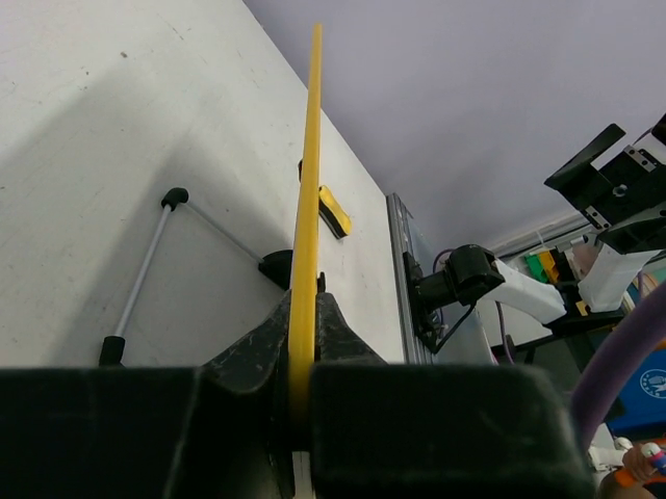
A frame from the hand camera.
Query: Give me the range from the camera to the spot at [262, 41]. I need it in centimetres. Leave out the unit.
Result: 64
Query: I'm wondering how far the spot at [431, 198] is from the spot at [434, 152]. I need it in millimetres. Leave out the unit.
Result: 118
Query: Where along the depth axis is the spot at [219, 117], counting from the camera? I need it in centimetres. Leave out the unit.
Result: 43
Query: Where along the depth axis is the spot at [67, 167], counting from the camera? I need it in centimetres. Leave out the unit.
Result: 25
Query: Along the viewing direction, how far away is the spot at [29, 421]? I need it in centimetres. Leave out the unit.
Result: 3
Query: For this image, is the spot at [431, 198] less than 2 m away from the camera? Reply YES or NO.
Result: YES
